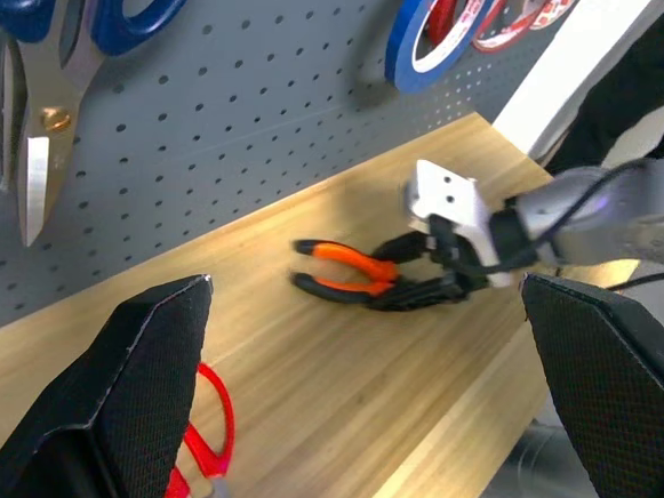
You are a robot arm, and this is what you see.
distance from camera to the spot at column 49, row 250:
27.4 cm
the spot at column 385, row 315 depth:
38.6 cm
the spot at column 367, row 33 camera distance:
33.3 cm
depth reading for the spot at column 157, row 463:
7.3 cm
farther from camera (the spot at column 101, row 249 vs the spot at column 464, row 137):
the spot at column 464, row 137
the spot at column 82, row 296 distance to camera:
31.2 cm
